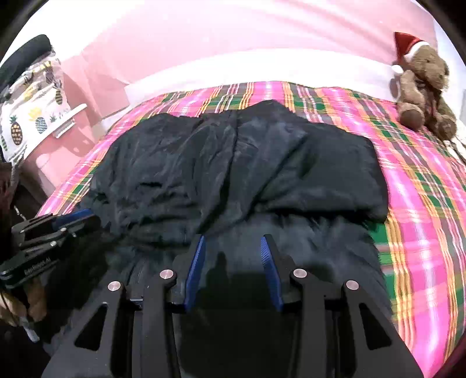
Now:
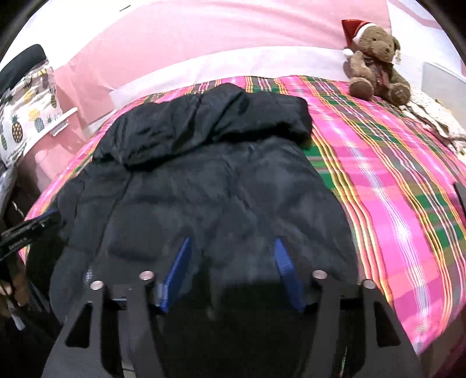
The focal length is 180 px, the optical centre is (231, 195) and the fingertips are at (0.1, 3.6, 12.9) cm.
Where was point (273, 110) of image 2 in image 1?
[348, 176]
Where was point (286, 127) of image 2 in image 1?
[365, 211]
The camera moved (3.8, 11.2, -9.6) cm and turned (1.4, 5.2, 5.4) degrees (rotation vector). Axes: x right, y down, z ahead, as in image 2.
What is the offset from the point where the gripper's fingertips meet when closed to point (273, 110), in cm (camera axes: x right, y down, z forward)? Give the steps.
Match in image 1: (348, 176)
Lens distortion: too large to triangulate
Depth ≈ 27.1 cm
Right of the camera ≈ 7.0 cm
Down from the camera ≈ -14.3 cm
Offset = (right, down, depth) − fingertips = (7.0, -14.3, 27.1) − (0.1, 3.6, 12.9) = (6.9, -17.9, 14.2) cm
Between the fingers? no
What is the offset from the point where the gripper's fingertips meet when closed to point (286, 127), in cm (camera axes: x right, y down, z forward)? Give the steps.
Match in image 1: (365, 211)
Lens distortion: too large to triangulate
Depth ≈ 26.0 cm
Right of the camera ≈ 8.8 cm
Down from the camera ≈ -10.8 cm
Offset = (right, down, depth) − fingertips = (8.8, -10.8, 26.0) − (0.1, 3.6, 12.9) = (8.7, -14.4, 13.1) cm
Between the fingers? no
